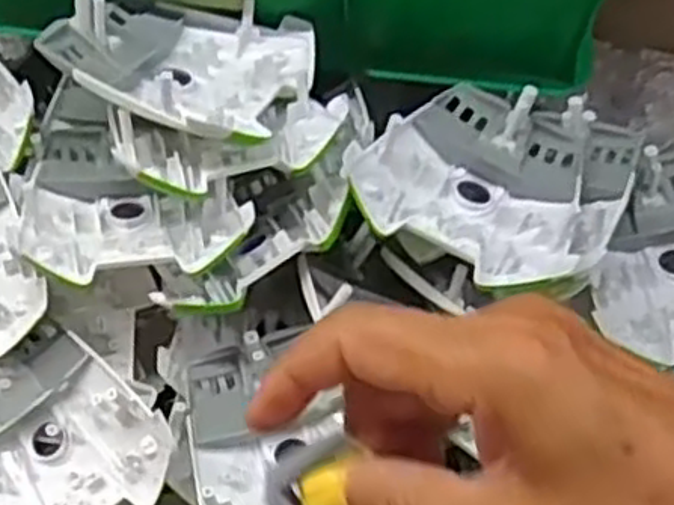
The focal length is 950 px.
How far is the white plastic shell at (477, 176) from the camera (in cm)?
42.6
